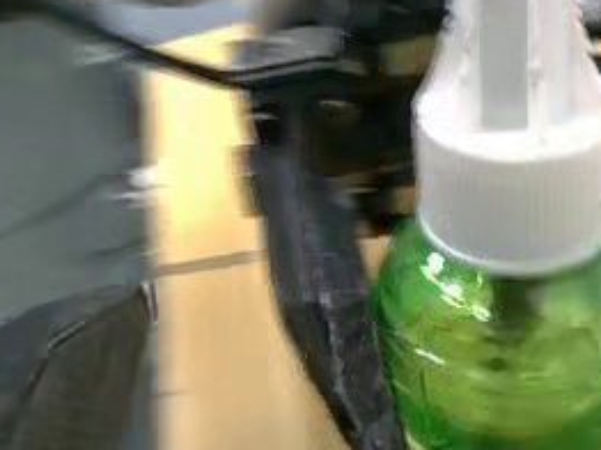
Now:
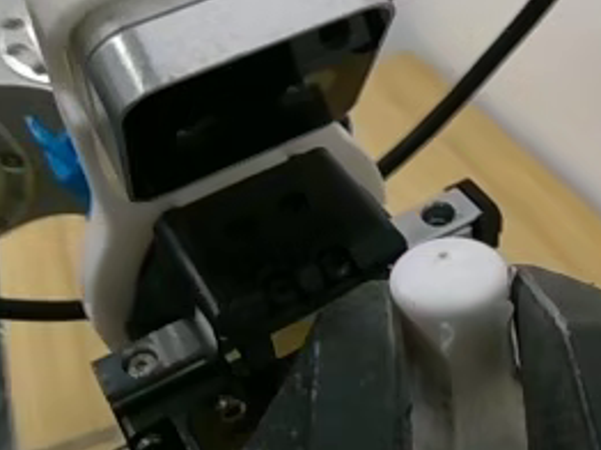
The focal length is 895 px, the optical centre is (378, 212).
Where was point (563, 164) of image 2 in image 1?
out of view
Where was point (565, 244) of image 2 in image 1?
out of view
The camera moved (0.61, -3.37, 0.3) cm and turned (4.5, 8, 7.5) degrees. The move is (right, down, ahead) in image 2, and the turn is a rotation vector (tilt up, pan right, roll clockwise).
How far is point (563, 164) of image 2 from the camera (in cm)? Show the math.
Match in image 1: out of view, so can't triangulate
Estimated depth ~ 48.4 cm
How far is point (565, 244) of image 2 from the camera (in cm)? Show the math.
Match in image 1: out of view, so can't triangulate
Estimated depth ~ 43.1 cm
